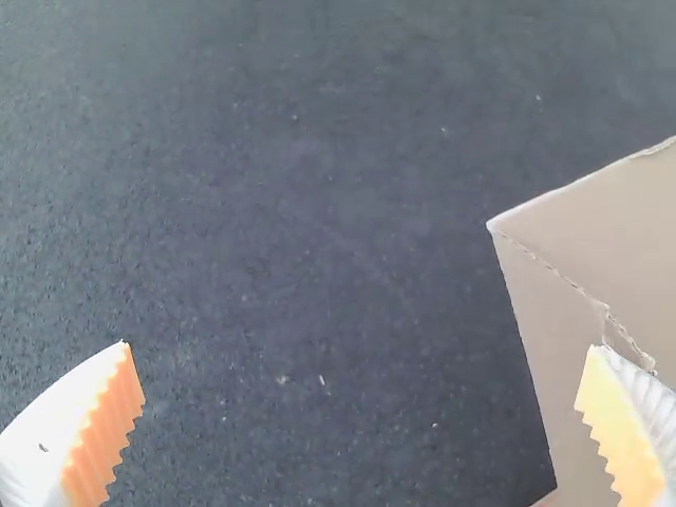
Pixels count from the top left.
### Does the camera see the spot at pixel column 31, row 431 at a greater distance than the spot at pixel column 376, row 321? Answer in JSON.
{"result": false}

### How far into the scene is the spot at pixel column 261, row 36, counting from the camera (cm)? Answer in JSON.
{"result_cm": 37.5}

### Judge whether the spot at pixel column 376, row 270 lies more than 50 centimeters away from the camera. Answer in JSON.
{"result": false}

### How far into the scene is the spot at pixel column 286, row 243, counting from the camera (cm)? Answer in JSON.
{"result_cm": 31.5}

